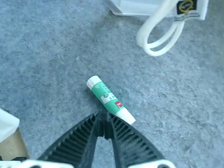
the glue stick at (110,100) camera distance	20.6 centimetres
3D dist the spot at pixel (170,154) to the glue stick at (110,100)	10.2 centimetres
nearer of the spot at pixel (68,52) and the spot at pixel (75,120)	the spot at pixel (75,120)
estimated depth of the spot at pixel (170,154)	20.0 centimetres
the spot at pixel (137,14) depth value	30.6 centimetres
the spot at pixel (51,23) distance from the spot at pixel (51,71)	10.0 centimetres
